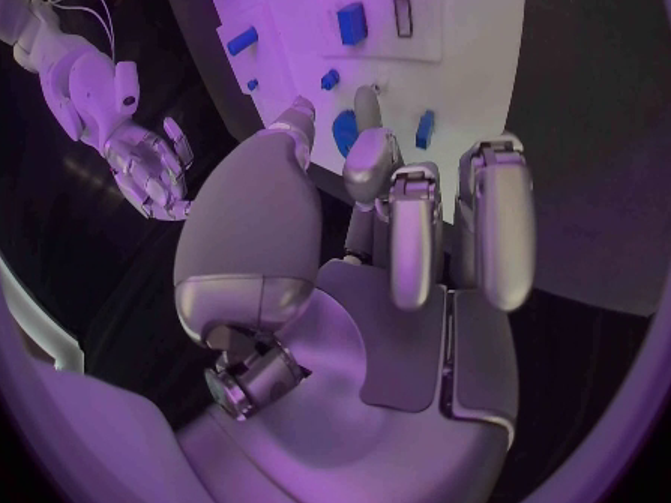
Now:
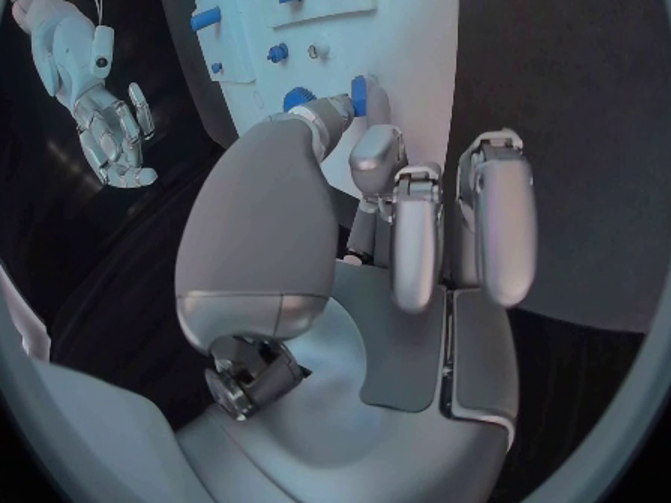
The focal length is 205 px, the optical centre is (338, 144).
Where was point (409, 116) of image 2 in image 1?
[462, 148]
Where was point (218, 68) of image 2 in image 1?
[254, 85]
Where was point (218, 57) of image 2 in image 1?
[253, 75]
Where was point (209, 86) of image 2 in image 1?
[238, 97]
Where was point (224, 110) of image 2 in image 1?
[255, 119]
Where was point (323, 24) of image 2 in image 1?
[384, 62]
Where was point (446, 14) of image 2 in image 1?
[505, 72]
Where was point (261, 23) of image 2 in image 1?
[308, 48]
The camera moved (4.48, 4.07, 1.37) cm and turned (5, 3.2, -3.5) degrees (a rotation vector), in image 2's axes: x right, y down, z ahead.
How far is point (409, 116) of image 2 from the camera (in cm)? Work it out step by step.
Same point in image 1: (462, 148)
Lens distortion: too large to triangulate
Depth ≈ 15.2 cm
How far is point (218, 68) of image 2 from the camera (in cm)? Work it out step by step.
Same point in image 1: (254, 85)
Lens distortion: too large to triangulate
Depth ≈ 27.2 cm
